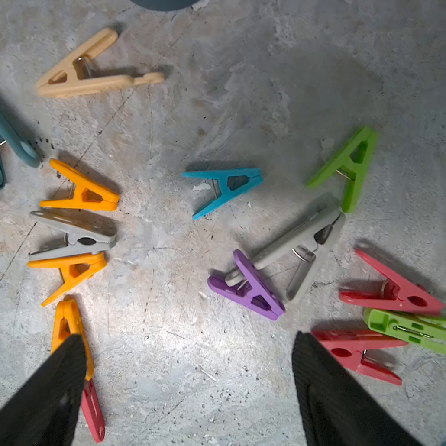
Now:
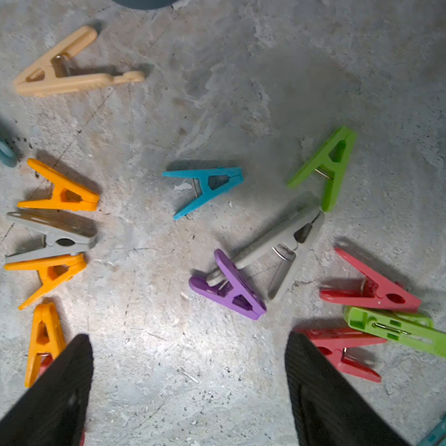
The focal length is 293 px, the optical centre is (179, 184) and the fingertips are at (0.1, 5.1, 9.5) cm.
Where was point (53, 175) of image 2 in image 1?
[75, 175]
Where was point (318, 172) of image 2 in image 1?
[338, 173]
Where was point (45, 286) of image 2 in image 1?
[67, 283]
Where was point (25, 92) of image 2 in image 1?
[47, 94]
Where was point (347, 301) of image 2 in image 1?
[367, 303]
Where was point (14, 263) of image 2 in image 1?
[37, 261]
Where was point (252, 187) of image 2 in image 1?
[271, 188]
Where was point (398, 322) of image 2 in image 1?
[420, 325]
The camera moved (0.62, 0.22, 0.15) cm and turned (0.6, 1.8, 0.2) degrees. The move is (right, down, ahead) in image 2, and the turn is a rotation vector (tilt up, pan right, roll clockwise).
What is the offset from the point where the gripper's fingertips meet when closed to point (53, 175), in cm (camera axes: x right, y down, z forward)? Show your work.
Same point in image 1: (75, 175)
Lens distortion: small
Corrected for the turn = (75, 175) rotated by (-0.6, -1.8, -0.2) degrees = (65, 178)
Parallax in x = 65 − 53 = 12 px
Pixels from centre = 65 − 179 = -114 px
Depth = (focal length × move right − pixels from centre × move ahead) / parallax = (293 × 0.62 − (-114) × 0.15) / 12 = (181.66 − (-17.1)) / 12 = 198.76 / 12 = 16.6 cm
Right of the camera = (x − centre x) × depth / focal length = (53 − 179) × 16.6 / 293 = -7.1 cm
Down from the camera = (y − centre y) × depth / focal length = (175 − 184) × 16.6 / 293 = -0.5 cm
From the fingertips = (right, down, depth) − fingertips = (-7.1, -0.5, 16.6) − (0.1, 5.1, 9.5) = (-7.2, -5.6, 7.1) cm
Would the fingertips close on that exact spot? no
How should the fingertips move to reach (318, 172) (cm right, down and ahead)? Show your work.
Same point in image 1: (338, 173)
Lens distortion: small
Corrected for the turn = (338, 173) rotated by (-0.6, -1.8, -0.2) degrees = (326, 176)
Parallax in x = 326 − 318 = 8 px, too small to triangulate
Estimated depth ≈ 18.0 cm
Right of the camera = (x − centre x) × depth / focal length = (318 − 179) × 18.0 / 293 = 8.5 cm
Down from the camera = (y − centre y) × depth / focal length = (172 − 184) × 18.0 / 293 = -0.7 cm
From the fingertips = (right, down, depth) − fingertips = (8.5, -0.7, 18.0) − (0.1, 5.1, 9.5) = (8.4, -5.8, 8.5) cm
Would the fingertips close on that exact spot? no
